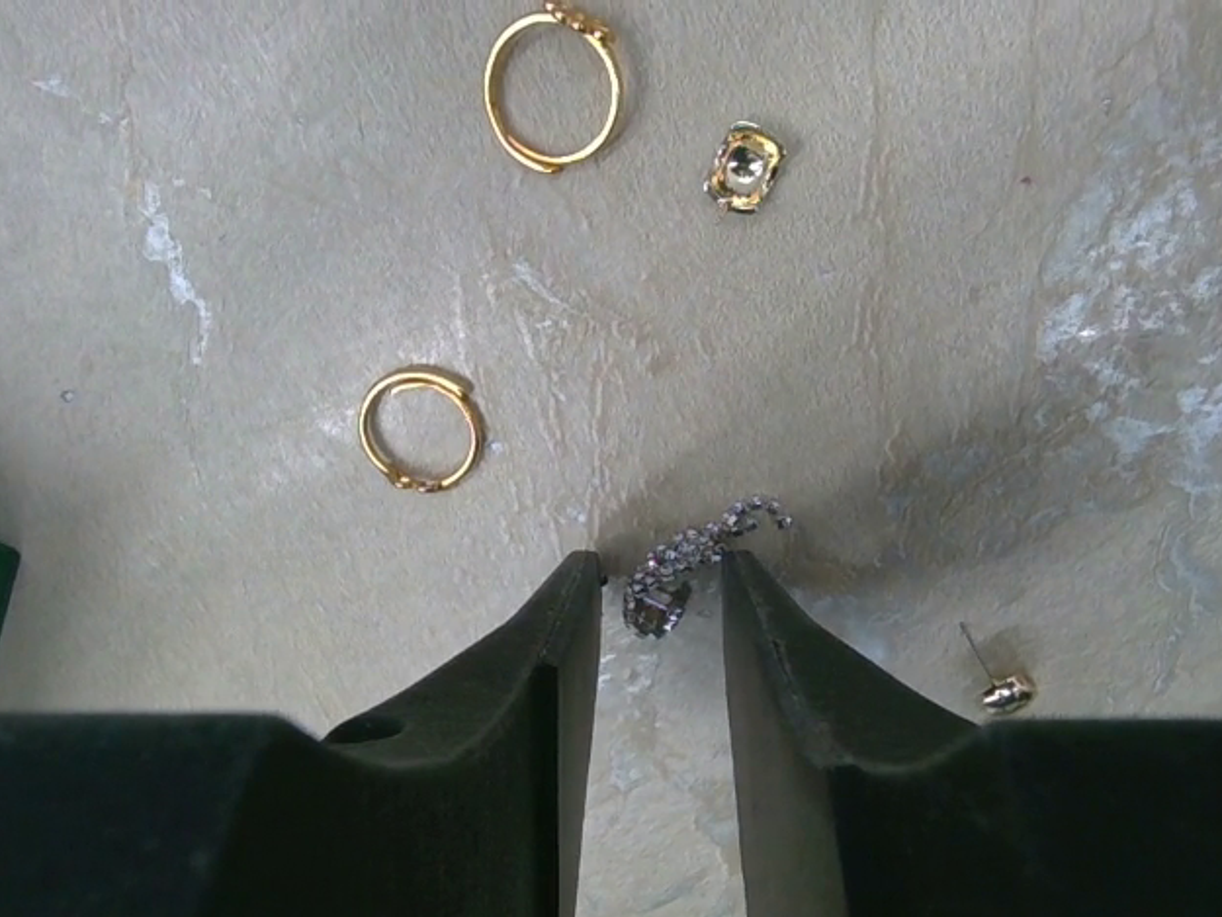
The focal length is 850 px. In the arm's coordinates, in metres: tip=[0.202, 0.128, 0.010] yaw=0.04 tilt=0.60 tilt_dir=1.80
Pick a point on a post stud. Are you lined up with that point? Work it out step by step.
Post stud: pixel (1003, 691)
Where the gripper would land if it went straight down: (662, 561)
Error right in the picture ≈ 0.062 m
Error up in the picture ≈ -0.022 m
Picture right, in the arm's axes = (cos(yaw), sin(yaw)) = (cos(0.04), sin(0.04)) = (0.999, 0.040)
Picture up, in the arm's axes = (-sin(yaw), cos(yaw)) = (-0.040, 0.999)
Move = error right · picture right + error up · picture up = 0.062 · (0.999, 0.040) + (-0.022) · (-0.040, 0.999) = (0.063, -0.019) m
Goal = tip + move = (0.202, 0.128) + (0.063, -0.019) = (0.265, 0.109) m
Length of the move = √(0.063² + (-0.019)²) = 0.066 m
Lined up (within 0.02 m)? 0.066 ≥ 0.02, so no
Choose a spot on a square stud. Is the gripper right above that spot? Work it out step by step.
Square stud: pixel (745, 163)
Where the gripper would land if it went straight down: (662, 561)
Error right in the picture ≈ 0.014 m
Error up in the picture ≈ 0.068 m
Picture right, in the arm's axes = (cos(yaw), sin(yaw)) = (cos(0.04), sin(0.04)) = (0.999, 0.040)
Picture up, in the arm's axes = (-sin(yaw), cos(yaw)) = (-0.040, 0.999)
Move = error right · picture right + error up · picture up = 0.014 · (0.999, 0.040) + 0.068 · (-0.040, 0.999) = (0.011, 0.068) m
Goal = tip + move = (0.202, 0.128) + (0.011, 0.068) = (0.213, 0.196) m
Length of the move = √(0.011² + 0.068²) = 0.069 m
Lined up (within 0.02 m)? 0.069 ≥ 0.02, so no
